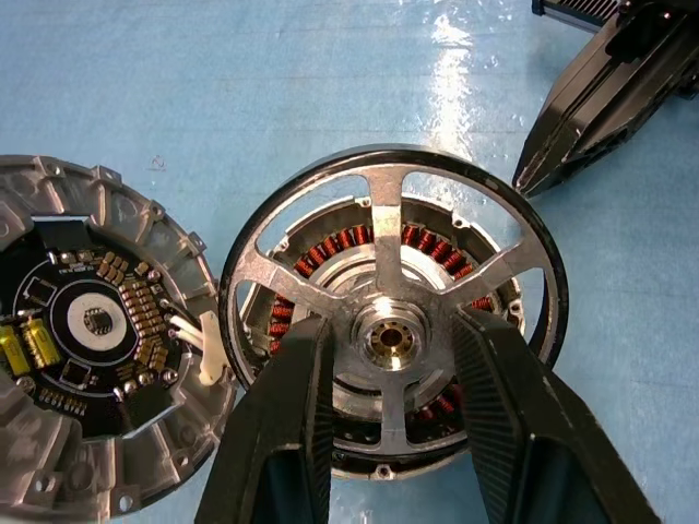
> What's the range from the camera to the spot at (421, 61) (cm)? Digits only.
21.8
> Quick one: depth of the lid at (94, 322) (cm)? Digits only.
11.1
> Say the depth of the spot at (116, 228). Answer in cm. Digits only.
12.4
